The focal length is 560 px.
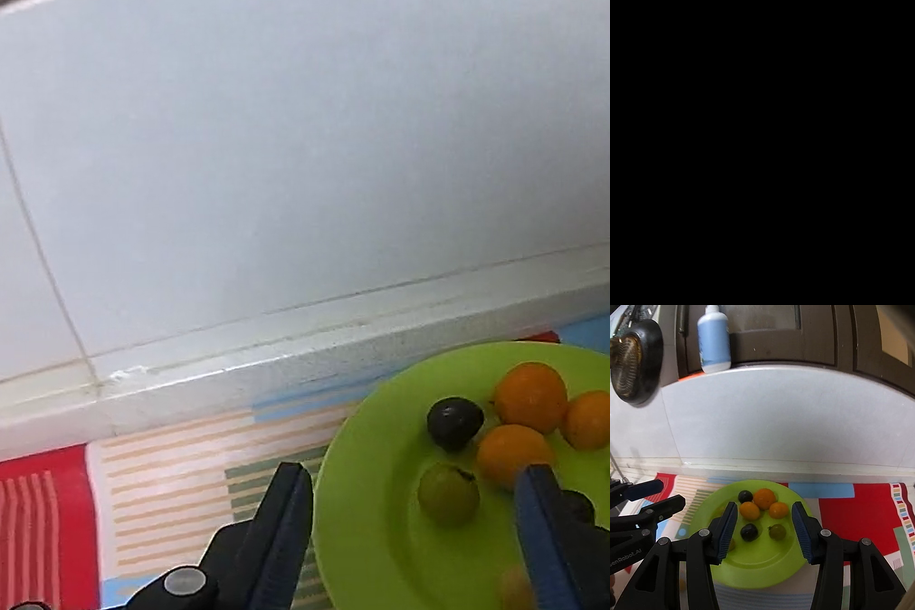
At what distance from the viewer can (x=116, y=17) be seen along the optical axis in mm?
198

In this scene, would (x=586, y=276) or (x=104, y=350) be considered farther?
(x=586, y=276)

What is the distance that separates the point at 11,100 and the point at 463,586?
0.290m

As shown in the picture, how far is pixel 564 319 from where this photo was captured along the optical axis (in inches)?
12.72

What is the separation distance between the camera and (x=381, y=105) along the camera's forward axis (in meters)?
0.243

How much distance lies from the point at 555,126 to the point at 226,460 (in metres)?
0.252

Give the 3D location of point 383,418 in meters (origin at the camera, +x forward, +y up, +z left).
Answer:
(0.284, -0.059, -0.040)

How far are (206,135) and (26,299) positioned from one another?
12.5cm

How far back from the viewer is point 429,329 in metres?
0.308

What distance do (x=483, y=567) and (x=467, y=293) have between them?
15.5 cm

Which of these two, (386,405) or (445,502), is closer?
(445,502)

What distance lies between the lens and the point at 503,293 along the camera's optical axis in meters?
0.312

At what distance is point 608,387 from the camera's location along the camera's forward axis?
277mm

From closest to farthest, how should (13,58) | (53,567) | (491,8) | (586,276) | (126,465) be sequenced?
(13,58) < (491,8) < (53,567) < (126,465) < (586,276)

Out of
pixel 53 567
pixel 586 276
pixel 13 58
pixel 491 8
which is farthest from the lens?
pixel 586 276

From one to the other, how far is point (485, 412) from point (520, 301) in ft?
0.240

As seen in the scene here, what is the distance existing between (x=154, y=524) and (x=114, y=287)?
4.81 inches

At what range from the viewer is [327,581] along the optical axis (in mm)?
214

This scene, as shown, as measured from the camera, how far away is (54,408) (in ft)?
0.955

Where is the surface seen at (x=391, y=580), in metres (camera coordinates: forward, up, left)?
(0.216, -0.118, -0.034)

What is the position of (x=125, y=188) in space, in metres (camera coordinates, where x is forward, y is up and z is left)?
(0.244, 0.053, 0.084)

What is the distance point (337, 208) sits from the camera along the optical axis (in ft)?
0.891

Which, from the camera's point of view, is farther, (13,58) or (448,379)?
(448,379)
